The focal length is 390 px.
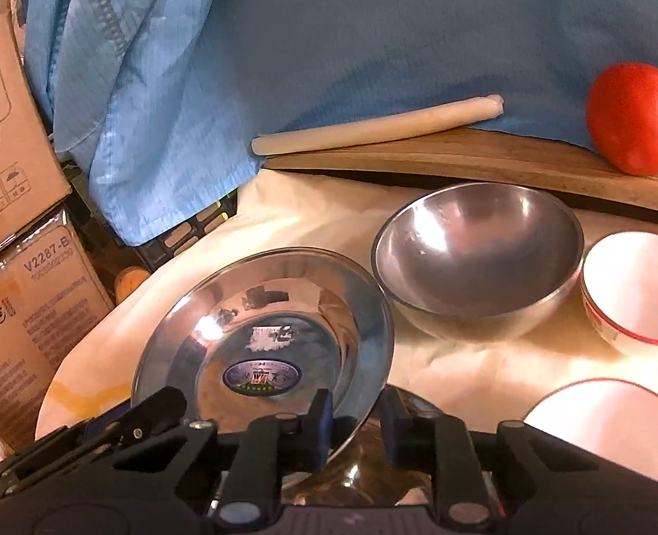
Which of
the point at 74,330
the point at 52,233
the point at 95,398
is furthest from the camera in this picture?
the point at 74,330

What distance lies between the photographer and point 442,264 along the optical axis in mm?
245

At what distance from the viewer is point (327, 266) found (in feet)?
0.67

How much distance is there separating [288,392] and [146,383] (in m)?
0.08

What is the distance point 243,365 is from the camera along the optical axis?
19.7 cm

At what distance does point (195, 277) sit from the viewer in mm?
351

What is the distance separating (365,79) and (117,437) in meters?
0.32

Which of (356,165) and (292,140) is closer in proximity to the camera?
(356,165)

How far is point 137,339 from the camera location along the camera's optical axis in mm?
310

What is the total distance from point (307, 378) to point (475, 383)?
91 mm

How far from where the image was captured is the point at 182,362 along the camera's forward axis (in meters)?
0.20

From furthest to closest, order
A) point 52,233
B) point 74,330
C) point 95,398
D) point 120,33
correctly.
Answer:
point 74,330, point 52,233, point 95,398, point 120,33

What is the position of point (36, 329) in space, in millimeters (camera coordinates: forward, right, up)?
(301, -289, -52)

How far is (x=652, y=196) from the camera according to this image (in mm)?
168

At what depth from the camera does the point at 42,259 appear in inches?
11.79

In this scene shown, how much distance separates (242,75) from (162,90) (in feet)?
0.29

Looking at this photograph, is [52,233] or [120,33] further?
[52,233]

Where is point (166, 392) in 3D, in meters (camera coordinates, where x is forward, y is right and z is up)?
(0.167, -0.078, -0.057)

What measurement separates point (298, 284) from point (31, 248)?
0.28 metres

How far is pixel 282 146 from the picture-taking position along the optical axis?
36.2cm

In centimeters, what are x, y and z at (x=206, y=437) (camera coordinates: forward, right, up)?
(8.0, -2.9, -3.8)

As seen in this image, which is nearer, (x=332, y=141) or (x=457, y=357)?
(x=457, y=357)

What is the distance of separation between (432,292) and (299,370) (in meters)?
0.10
